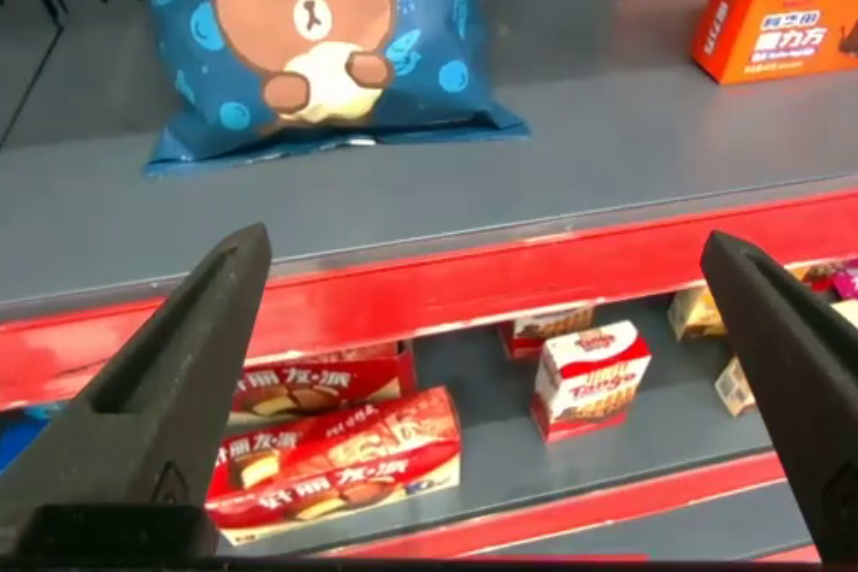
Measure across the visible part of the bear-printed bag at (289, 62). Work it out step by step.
True size ~ 16.8 cm
Edges: (166, 62), (484, 62)
Apparent size = 484 - 166 = 318 px
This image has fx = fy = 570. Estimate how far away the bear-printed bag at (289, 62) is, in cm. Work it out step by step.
Distance from the camera = focal length * true size / apparent size = 570 * 16.8 / 318 = 30.1 cm
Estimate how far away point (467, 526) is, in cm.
59.5
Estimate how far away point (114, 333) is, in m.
0.259
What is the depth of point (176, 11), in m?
0.267
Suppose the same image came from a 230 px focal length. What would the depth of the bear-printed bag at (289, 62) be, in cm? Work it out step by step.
Distance from the camera = focal length * true size / apparent size = 230 * 16.8 / 318 = 12.2 cm
